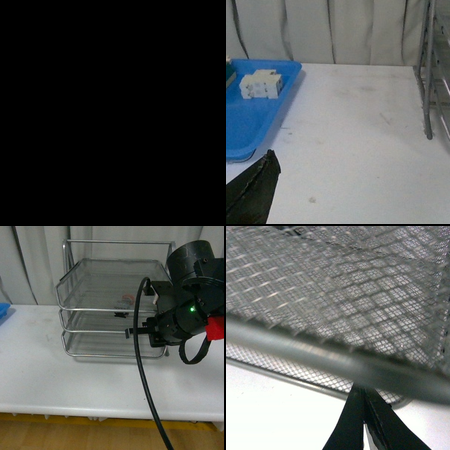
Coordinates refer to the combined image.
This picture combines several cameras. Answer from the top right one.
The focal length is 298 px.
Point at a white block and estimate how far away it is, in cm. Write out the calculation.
Location: (261, 84)
Endpoints: (239, 84), (282, 83)
Apparent size = √((282 − 239)² + (84 − 83)²) = 43 px
True size ≈ 8.6 cm
Distance = focal length × true size / apparent size = 298 × 8.6 / 43 = 59.6 cm
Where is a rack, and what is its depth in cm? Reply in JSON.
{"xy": [430, 60], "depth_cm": 52.9}
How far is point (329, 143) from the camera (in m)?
0.502
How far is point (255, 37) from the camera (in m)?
0.708
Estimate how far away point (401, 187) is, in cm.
42.2
